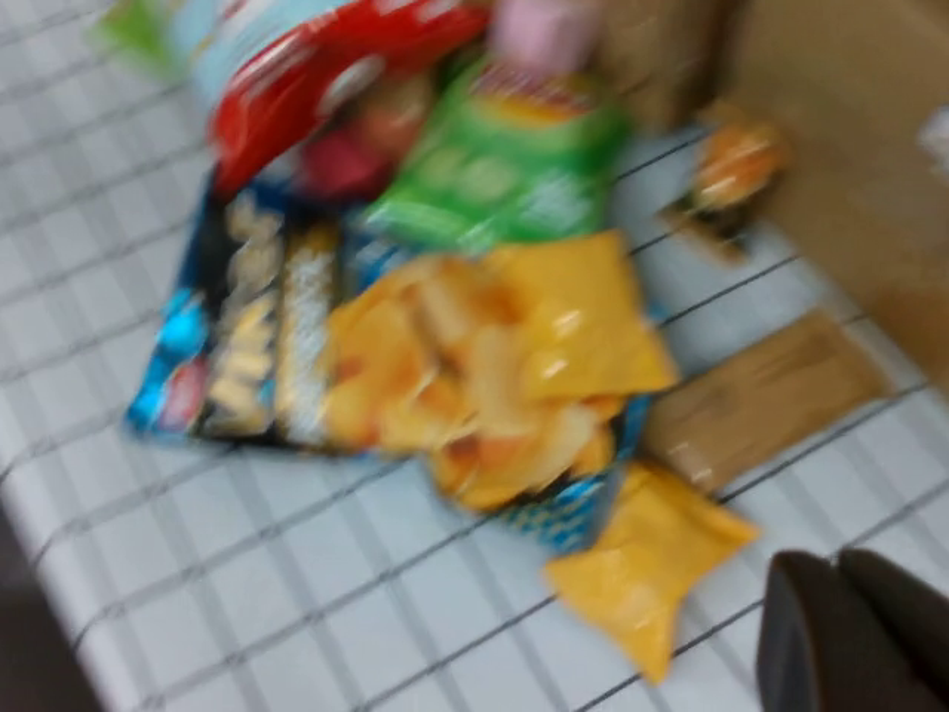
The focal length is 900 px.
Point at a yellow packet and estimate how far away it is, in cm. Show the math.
Location: (645, 556)
Opposite edges: (600, 628), (691, 489)
Apparent size = √((691 - 600)² + (628 - 489)²) = 166 px
Physical size ≈ 8.0 cm
Distance from the camera = focal length · physical size / apparent size = 900 · 8.0 / 166 = 43.4 cm
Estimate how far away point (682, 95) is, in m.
0.507
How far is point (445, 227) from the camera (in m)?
0.452
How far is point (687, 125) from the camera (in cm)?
55.1
